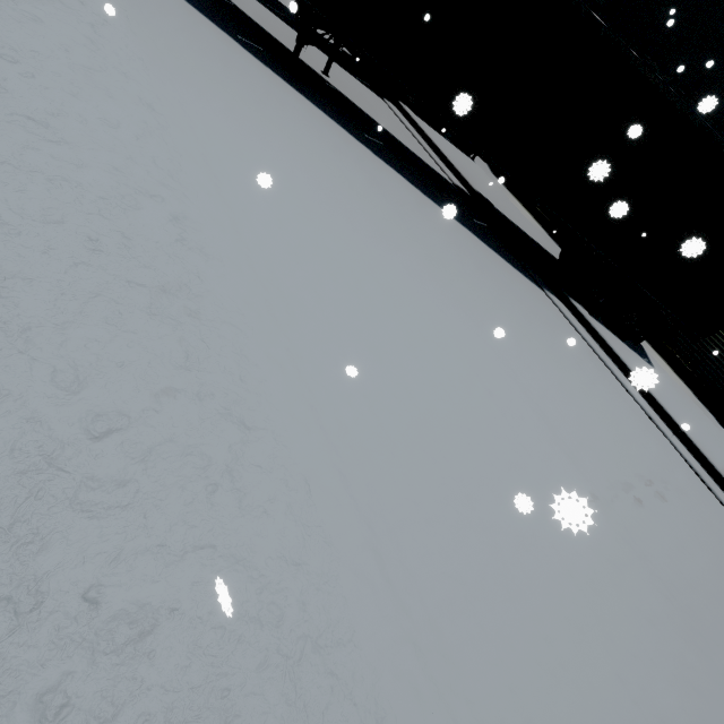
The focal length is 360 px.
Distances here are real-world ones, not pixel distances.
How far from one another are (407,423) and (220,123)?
17.4ft

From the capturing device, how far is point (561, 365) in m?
7.04

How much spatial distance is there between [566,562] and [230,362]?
3.96m

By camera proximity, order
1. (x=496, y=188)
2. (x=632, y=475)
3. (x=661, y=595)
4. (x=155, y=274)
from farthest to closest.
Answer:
(x=496, y=188), (x=632, y=475), (x=661, y=595), (x=155, y=274)

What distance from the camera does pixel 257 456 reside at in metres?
2.65

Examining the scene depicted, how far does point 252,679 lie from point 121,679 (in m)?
0.62

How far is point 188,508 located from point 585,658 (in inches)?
144

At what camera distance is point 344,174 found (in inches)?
273

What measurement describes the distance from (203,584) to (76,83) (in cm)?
534

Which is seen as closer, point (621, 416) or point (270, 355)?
point (270, 355)

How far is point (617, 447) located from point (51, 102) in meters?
8.90

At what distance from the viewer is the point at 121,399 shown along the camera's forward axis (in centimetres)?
234

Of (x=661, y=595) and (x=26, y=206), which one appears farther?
(x=661, y=595)

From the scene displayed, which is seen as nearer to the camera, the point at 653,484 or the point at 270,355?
the point at 270,355

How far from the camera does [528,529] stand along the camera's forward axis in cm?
383

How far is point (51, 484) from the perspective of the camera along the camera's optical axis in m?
1.91

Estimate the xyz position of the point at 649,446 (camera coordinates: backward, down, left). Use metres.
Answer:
(-7.00, 1.63, -5.57)

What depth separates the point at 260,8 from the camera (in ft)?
37.4

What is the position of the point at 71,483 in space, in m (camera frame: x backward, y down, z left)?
(-1.96, 0.66, 1.57)

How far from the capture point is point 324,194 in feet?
19.6

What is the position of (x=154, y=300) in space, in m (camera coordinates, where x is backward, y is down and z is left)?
(-2.93, -0.50, 1.68)

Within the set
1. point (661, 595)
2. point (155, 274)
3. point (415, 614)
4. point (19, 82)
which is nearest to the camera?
point (415, 614)

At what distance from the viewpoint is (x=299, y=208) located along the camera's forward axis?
17.3ft
